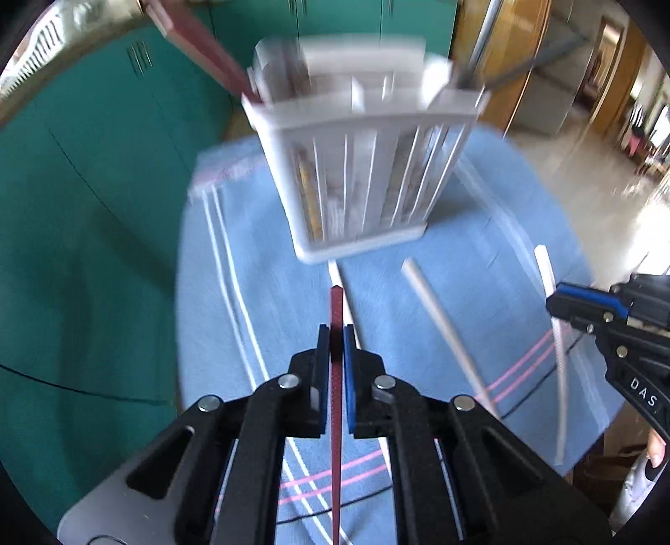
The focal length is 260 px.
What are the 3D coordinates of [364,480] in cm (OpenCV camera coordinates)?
(2.3, 17.0, 15.1)

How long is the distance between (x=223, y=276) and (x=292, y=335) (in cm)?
9.1

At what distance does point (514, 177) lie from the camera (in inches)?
11.50

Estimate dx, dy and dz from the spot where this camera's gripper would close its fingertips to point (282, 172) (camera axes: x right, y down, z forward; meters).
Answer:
(-0.031, -0.089, 0.011)

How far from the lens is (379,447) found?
6.48 inches

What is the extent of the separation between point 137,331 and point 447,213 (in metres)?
0.637

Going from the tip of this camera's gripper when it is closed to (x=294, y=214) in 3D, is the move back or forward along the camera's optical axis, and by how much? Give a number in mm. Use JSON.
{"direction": "forward", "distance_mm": 53}

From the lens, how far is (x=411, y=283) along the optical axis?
0.764ft

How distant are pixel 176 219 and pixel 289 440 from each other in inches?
29.03

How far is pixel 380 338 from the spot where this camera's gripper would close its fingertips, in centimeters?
9.2

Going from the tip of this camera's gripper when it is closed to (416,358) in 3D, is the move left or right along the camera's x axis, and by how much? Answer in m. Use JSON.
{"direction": "right", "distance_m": 0.069}

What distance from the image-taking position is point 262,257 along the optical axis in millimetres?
244

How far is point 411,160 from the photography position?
6.18 inches

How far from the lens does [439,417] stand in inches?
2.49

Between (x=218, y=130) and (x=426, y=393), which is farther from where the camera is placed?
(x=218, y=130)

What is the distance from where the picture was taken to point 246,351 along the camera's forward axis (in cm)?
20.2

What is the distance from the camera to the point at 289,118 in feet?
0.346

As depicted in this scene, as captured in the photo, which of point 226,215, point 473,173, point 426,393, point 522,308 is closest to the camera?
point 426,393

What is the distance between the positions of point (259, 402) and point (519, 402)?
24.0 centimetres

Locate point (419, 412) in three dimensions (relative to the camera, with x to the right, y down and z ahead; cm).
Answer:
(2.3, 4.1, 6.1)

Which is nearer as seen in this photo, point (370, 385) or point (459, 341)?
point (370, 385)

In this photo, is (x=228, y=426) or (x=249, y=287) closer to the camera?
(x=228, y=426)

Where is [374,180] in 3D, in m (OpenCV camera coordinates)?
(0.027, -0.059, 0.167)

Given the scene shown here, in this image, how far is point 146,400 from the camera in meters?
0.411

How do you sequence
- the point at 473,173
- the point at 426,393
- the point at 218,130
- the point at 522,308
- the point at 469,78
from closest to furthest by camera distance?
the point at 469,78
the point at 426,393
the point at 522,308
the point at 473,173
the point at 218,130

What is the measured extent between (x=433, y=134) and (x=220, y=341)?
0.232 metres

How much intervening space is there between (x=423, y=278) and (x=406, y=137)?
0.137 m
